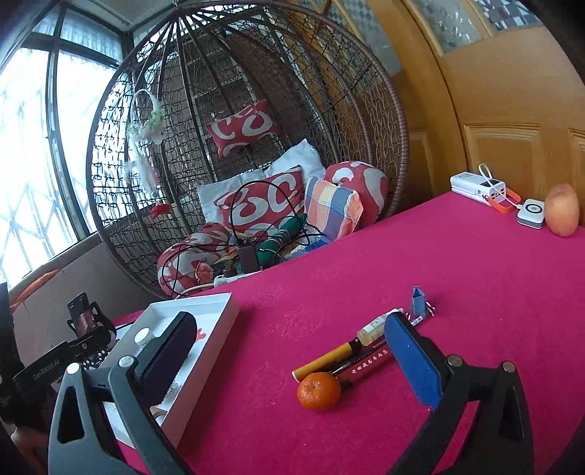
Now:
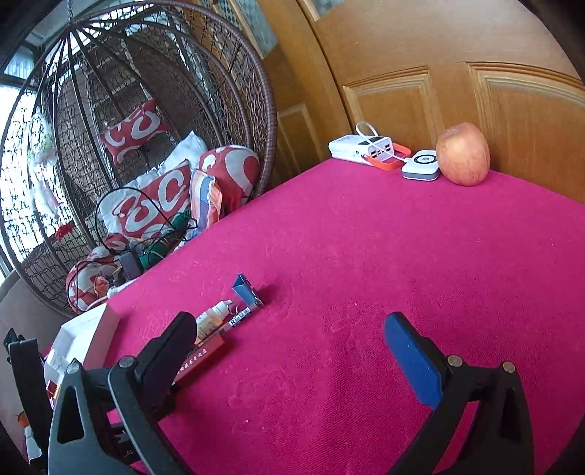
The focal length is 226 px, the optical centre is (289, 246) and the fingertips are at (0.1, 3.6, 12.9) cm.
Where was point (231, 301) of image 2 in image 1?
[404, 309]
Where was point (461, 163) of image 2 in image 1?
[561, 219]
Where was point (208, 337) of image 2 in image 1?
[382, 340]
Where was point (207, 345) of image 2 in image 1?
[387, 346]
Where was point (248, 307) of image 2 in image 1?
[421, 315]
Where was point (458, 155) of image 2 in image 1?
[561, 211]
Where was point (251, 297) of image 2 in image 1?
[422, 308]
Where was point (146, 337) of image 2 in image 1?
[289, 335]
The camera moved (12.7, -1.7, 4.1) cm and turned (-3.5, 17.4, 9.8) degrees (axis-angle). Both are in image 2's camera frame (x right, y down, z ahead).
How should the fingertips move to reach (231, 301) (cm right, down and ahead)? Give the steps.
Same point in image 1: (404, 309)
Lens distortion: too large to triangulate
Depth ≈ 22.6 cm
Right of the camera ≈ -6.1 cm
Down from the camera ≈ 5.7 cm
Offset = (right, down, depth) - fingertips = (-6.1, 5.7, 22.6) - (0.1, 3.6, 12.9) = (-6.2, 2.1, 9.7) cm
Would closing now pinch that exact spot? no
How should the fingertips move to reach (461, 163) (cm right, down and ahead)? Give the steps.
Same point in image 1: (561, 219)
Lens distortion: too large to triangulate
Depth ≈ 20.5 cm
Right of the camera ≈ 21.2 cm
Down from the camera ≈ -10.3 cm
Offset = (right, down, depth) - fingertips = (21.2, -10.3, 20.5) - (0.1, 3.6, 12.9) = (21.1, -13.9, 7.6) cm
Would closing now pinch that exact spot? no
